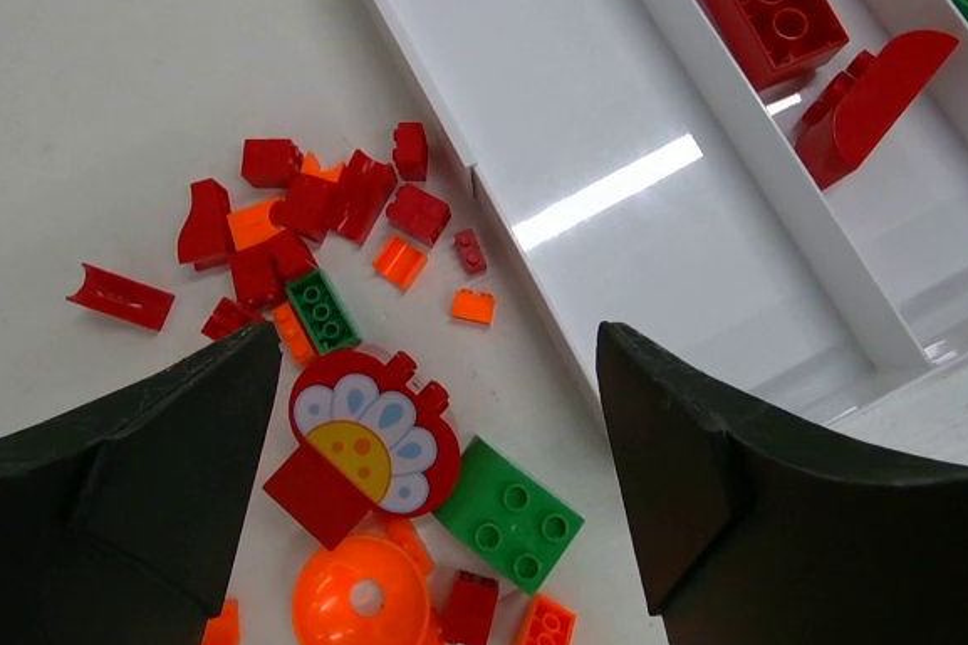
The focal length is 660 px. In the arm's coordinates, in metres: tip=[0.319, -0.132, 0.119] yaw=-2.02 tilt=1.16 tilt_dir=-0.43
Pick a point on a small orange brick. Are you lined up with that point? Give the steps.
Small orange brick: at (398, 262)
Spot straight below the gripper: (461, 379)
Offset right in the picture ≈ -0.024 m
Offset up in the picture ≈ 0.046 m
Picture right, in the arm's axes = (cos(yaw), sin(yaw)) = (cos(-2.02), sin(-2.02)) = (-0.434, -0.901)
Picture up, in the arm's axes = (-sin(yaw), cos(yaw)) = (0.901, -0.434)
Move = offset right × picture right + offset up × picture up = -0.024 × (-0.434, -0.901) + 0.046 × (0.901, -0.434) = (0.052, 0.002) m
Goal = tip + move = (0.319, -0.132) + (0.052, 0.002) = (0.371, -0.130) m
Distance to move = √(0.052² + 0.002²) = 0.052 m
Lined up (within 0.02 m)? 0.052 ≥ 0.02, so no
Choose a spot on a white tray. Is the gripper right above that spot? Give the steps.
White tray: at (651, 195)
Spot straight below the gripper: (461, 379)
Offset right in the picture ≈ 0.077 m
Offset up in the picture ≈ 0.070 m
Picture right, in the arm's axes = (cos(yaw), sin(yaw)) = (cos(-2.02), sin(-2.02)) = (-0.434, -0.901)
Picture up, in the arm's axes = (-sin(yaw), cos(yaw)) = (0.901, -0.434)
Move = offset right × picture right + offset up × picture up = 0.077 × (-0.434, -0.901) + 0.070 × (0.901, -0.434) = (0.030, -0.100) m
Goal = tip + move = (0.319, -0.132) + (0.030, -0.100) = (0.349, -0.232) m
Distance to move = √(0.030² + (-0.100)²) = 0.104 m
Lined up (within 0.02 m)? 0.104 ≥ 0.02, so no
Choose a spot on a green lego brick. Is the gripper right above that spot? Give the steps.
Green lego brick: at (499, 511)
Spot straight below the gripper: (461, 379)
Offset right in the picture ≈ 0.013 m
Offset up in the picture ≈ -0.046 m
Picture right, in the arm's axes = (cos(yaw), sin(yaw)) = (cos(-2.02), sin(-2.02)) = (-0.434, -0.901)
Picture up, in the arm's axes = (-sin(yaw), cos(yaw)) = (0.901, -0.434)
Move = offset right × picture right + offset up × picture up = 0.013 × (-0.434, -0.901) + (-0.046) × (0.901, -0.434) = (-0.047, 0.008) m
Goal = tip + move = (0.319, -0.132) + (-0.047, 0.008) = (0.272, -0.124) m
Distance to move = √((-0.047)² + 0.008²) = 0.048 m
Lined up (within 0.02 m)? 0.048 ≥ 0.02, so no
